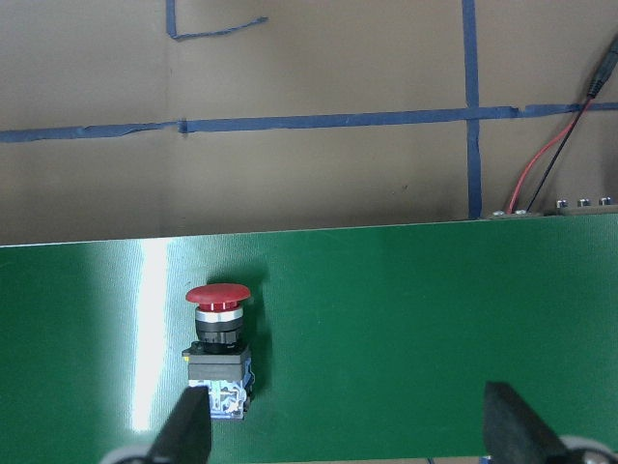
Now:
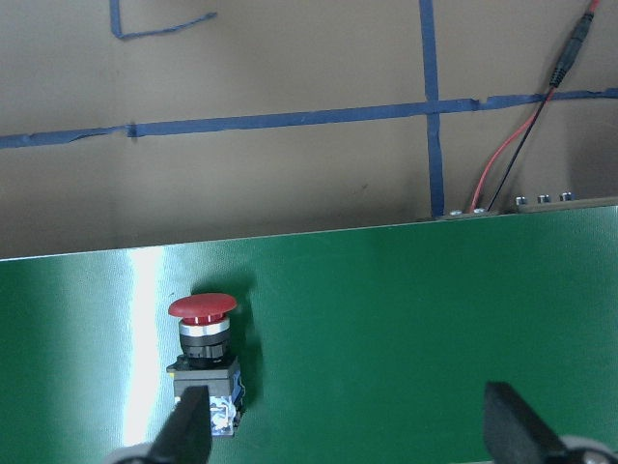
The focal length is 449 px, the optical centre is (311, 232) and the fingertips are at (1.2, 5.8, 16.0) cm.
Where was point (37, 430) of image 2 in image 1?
[55, 408]
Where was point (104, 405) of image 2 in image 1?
[119, 387]
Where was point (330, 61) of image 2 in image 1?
[376, 66]
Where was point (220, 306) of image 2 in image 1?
[235, 295]
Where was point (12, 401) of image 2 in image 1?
[35, 379]
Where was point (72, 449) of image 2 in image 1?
[88, 428]
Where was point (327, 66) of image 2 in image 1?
[373, 70]
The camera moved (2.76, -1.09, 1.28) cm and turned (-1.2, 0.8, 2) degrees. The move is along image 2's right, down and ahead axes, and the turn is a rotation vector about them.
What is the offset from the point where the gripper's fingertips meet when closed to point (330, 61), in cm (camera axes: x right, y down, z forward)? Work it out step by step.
In image 1: (376, 66)
Lens distortion: small
Corrected for the turn = (376, 66) rotated by (1.2, -0.8, -2) degrees = (364, 53)
Shift in x = 364 - 330 = 34 px
Pixels from centre = 364 - 311 = 53 px
Depth = (focal length · move right - pixels from centre · move ahead) / shift = (449 · 2.76 - 53 · 1.28) / 34 = (1239.24 - 67.84) / 34 = 1171.4 / 34 = 34.5 cm
Right of the camera = (x - centre x) · depth / focal length = (330 - 311) · 34.5 / 449 = 1.5 cm
Down from the camera = (y - centre y) · depth / focal length = (61 - 232) · 34.5 / 449 = -13.1 cm
Offset = (right, down, depth) - fingertips = (1.5, -13.1, 34.5) - (1.2, 5.8, 16.0) = (0.3, -18.9, 18.5) cm
Between the fingers? no
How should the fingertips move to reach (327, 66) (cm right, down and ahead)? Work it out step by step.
In image 1: (373, 70)
Lens distortion: small
Corrected for the turn = (373, 70) rotated by (1.2, -0.8, -2) degrees = (361, 58)
Shift in x = 361 - 327 = 34 px
Pixels from centre = 361 - 311 = 50 px
Depth = (focal length · move right - pixels from centre · move ahead) / shift = (449 · 2.76 - 50 · 1.28) / 34 = (1239.24 - 64) / 34 = 1175.24 / 34 = 34.6 cm
Right of the camera = (x - centre x) · depth / focal length = (327 - 311) · 34.6 / 449 = 1.2 cm
Down from the camera = (y - centre y) · depth / focal length = (66 - 232) · 34.6 / 449 = -12.8 cm
Offset = (right, down, depth) - fingertips = (1.2, -12.8, 34.6) - (1.2, 5.8, 16.0) = (0.0, -18.6, 18.6) cm
Between the fingers? no
